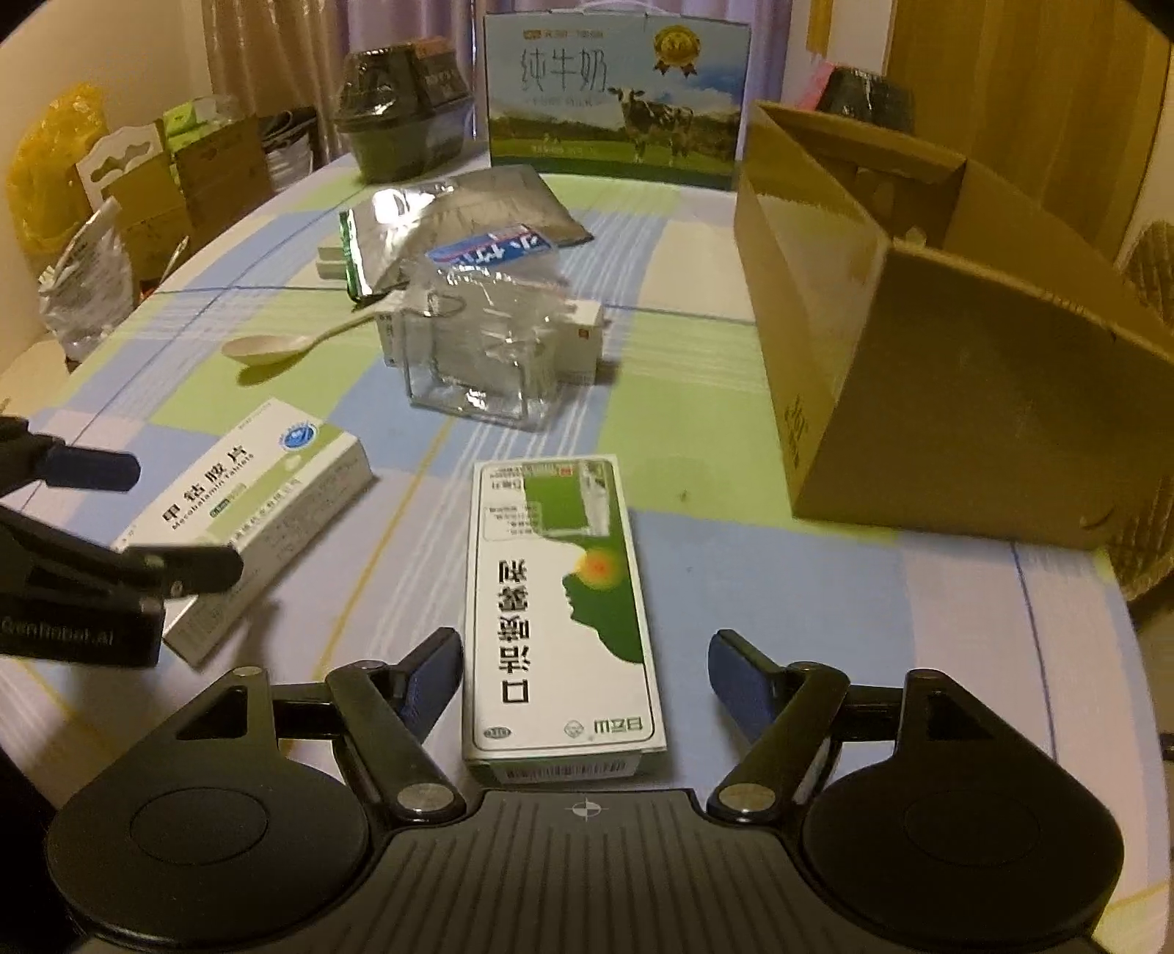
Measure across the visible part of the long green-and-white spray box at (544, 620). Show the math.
Real size ≈ 4.9 cm
Endpoints: (465, 628), (645, 612)
Size in pixels = √((645 − 465)² + (628 − 612)²) = 181 px
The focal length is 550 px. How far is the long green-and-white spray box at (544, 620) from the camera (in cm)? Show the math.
Distance from the camera = focal length × real size / size in pixels = 550 × 4.9 / 181 = 14.9 cm
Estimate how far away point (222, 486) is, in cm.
20.1
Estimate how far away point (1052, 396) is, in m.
0.155
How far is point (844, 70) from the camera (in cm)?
36.5
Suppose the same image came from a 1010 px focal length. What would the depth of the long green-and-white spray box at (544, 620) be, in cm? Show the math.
Distance from the camera = focal length × real size / size in pixels = 1010 × 4.9 / 181 = 27.3 cm
